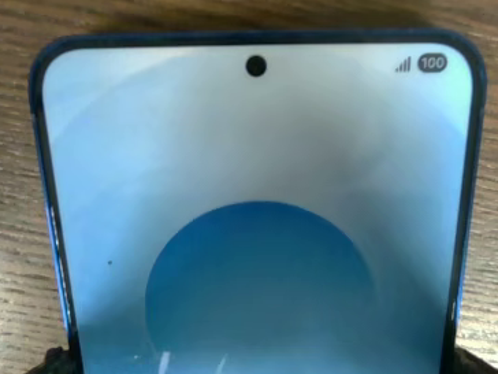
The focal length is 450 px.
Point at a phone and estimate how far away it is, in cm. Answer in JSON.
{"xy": [260, 155], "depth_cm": 7.4}
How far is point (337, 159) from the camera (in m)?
0.074
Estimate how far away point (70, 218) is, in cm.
7.7
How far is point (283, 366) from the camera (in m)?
0.087
